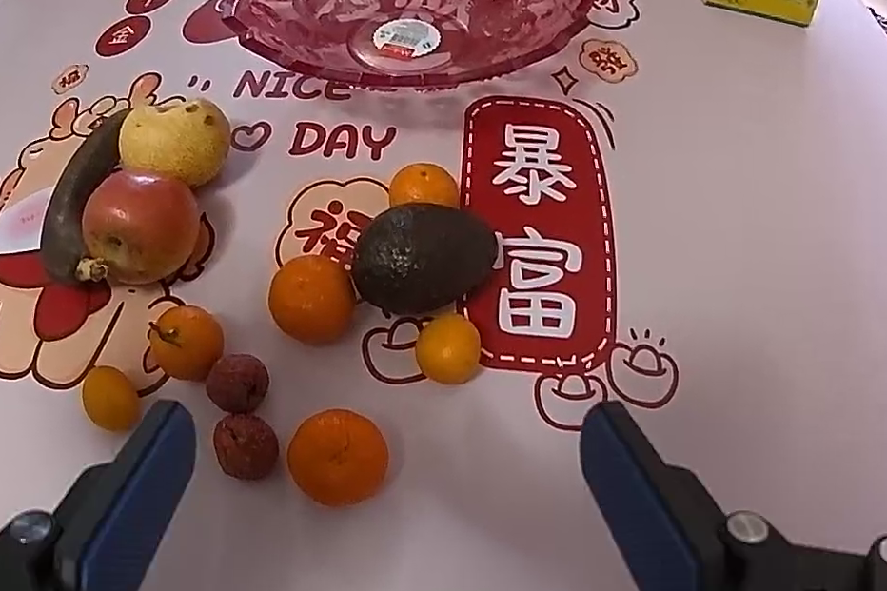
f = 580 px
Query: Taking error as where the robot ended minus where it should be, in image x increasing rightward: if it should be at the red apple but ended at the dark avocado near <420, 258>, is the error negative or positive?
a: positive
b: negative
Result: a: positive
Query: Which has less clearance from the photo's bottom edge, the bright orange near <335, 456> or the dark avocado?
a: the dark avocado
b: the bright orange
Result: b: the bright orange
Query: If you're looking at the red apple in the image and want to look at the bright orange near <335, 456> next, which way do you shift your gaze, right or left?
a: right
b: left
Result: a: right
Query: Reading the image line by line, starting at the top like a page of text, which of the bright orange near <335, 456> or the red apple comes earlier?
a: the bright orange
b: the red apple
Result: b: the red apple
